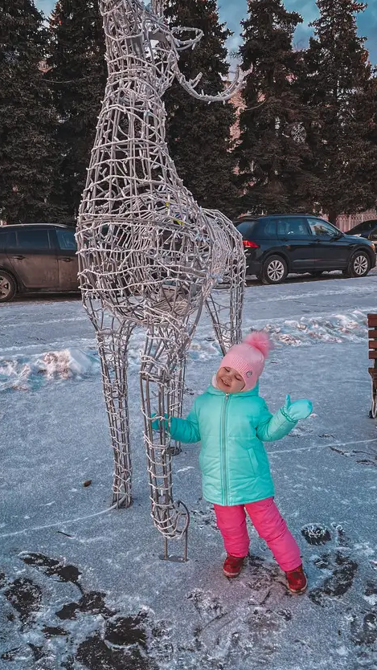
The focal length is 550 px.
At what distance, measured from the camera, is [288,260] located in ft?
41.0

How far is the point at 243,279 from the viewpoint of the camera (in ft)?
11.0

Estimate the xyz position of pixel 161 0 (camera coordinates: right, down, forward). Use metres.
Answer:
(-0.13, -1.63, 2.71)

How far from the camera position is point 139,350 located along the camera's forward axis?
579cm

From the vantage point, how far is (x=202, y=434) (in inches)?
89.0

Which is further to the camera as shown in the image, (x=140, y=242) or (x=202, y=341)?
(x=202, y=341)

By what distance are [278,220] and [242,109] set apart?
1327 centimetres

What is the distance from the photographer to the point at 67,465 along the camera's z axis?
338 cm

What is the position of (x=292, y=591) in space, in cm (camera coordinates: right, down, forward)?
(42, 103, 217)

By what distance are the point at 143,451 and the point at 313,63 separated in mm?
26438

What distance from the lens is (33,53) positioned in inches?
700

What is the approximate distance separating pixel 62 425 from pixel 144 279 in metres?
2.02

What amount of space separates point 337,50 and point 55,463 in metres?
26.8

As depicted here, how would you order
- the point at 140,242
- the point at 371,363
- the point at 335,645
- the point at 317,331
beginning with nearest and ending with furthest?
the point at 335,645 → the point at 140,242 → the point at 371,363 → the point at 317,331

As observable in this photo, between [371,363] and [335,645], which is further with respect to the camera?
[371,363]

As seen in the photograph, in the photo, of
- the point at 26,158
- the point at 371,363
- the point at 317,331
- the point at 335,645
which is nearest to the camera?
the point at 335,645

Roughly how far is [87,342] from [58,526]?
11.6ft

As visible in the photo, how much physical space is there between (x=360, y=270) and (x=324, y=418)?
10102 mm

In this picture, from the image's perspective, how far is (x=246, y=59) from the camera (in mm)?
23760

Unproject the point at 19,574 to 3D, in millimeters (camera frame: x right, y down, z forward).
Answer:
(-719, 1023, 2333)

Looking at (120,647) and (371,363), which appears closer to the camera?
(120,647)

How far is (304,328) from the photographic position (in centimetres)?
679

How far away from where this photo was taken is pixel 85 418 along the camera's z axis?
4.15 metres
